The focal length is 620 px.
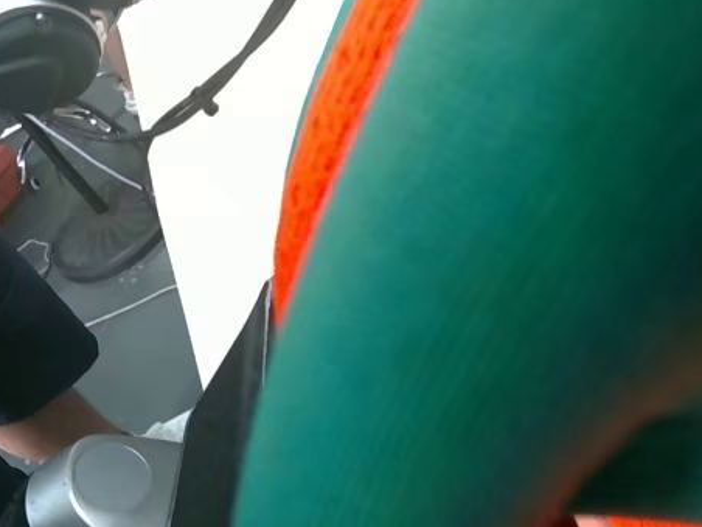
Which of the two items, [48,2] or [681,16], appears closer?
[681,16]

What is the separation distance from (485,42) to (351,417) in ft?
0.118

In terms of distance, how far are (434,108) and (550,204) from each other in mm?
13

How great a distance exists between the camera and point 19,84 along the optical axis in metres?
0.287

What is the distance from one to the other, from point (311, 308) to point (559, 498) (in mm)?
33

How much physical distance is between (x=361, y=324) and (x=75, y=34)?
0.942 feet

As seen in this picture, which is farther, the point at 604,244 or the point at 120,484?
the point at 120,484

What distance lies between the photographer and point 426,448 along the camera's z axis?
58mm

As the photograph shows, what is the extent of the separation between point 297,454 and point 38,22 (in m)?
0.287

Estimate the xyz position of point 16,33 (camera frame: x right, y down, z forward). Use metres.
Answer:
(-0.157, -0.108, 0.271)

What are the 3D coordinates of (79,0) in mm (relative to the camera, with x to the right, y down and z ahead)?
(-129, -126, 277)

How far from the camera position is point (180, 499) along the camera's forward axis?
65 mm

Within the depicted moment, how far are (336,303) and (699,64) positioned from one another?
3.7cm

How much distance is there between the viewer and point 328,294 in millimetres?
61

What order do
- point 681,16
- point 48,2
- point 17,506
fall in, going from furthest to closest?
point 17,506 → point 48,2 → point 681,16

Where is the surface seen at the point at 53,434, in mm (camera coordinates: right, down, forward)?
(-392, 226, 782)

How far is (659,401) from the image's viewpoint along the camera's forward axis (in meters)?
0.067

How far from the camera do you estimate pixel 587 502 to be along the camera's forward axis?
7.2 centimetres

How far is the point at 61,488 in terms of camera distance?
39.6cm

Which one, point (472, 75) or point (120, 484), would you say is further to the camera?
point (120, 484)

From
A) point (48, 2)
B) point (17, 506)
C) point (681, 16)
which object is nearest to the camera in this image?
point (681, 16)

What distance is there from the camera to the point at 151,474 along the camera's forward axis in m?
0.418

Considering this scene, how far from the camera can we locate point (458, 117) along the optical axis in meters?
0.054
